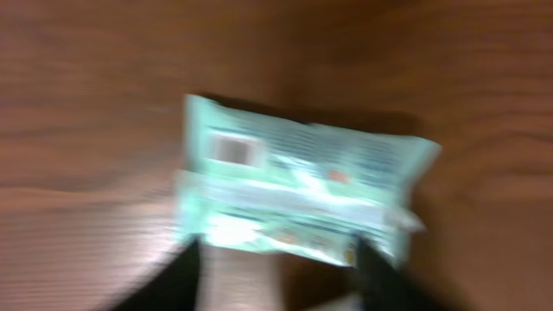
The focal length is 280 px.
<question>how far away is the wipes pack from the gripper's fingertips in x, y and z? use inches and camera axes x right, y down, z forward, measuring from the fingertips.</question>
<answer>(0.4, -0.7, 2.1)</answer>
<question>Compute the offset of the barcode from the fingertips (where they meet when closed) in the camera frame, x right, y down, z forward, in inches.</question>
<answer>(-0.8, -1.4, 2.1)</answer>
